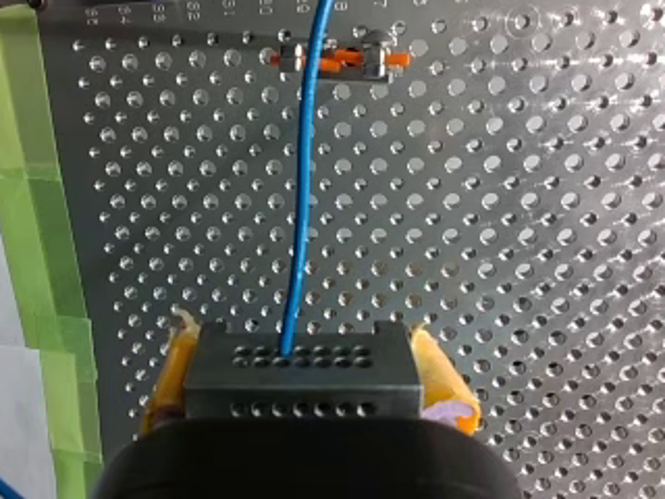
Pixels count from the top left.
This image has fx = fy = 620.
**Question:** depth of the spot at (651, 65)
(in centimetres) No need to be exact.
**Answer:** roughly 32 cm

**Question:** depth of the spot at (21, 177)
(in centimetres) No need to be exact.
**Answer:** roughly 38 cm

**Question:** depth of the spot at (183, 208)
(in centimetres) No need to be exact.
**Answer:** roughly 37 cm

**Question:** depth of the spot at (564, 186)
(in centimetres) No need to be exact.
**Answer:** roughly 34 cm

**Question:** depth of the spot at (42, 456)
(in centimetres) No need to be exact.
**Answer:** roughly 45 cm

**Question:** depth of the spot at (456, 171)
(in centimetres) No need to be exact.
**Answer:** roughly 35 cm

